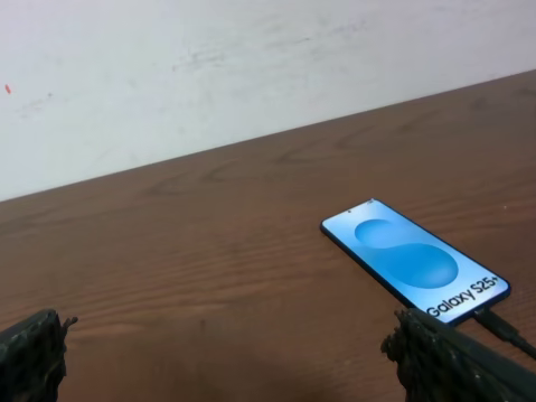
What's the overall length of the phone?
around 6.0 inches
